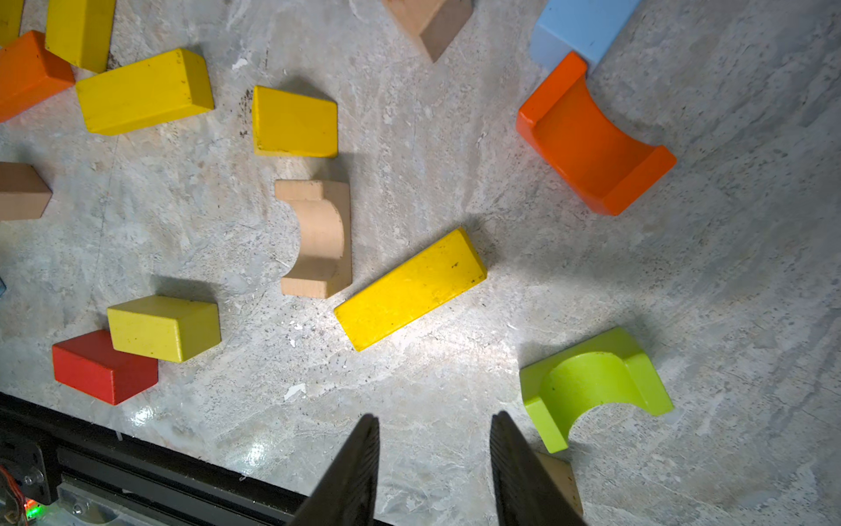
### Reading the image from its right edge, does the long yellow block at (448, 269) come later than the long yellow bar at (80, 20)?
No

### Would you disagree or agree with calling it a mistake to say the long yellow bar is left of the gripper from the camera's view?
Disagree

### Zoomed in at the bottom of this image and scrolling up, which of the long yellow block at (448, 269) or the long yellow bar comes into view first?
The long yellow block

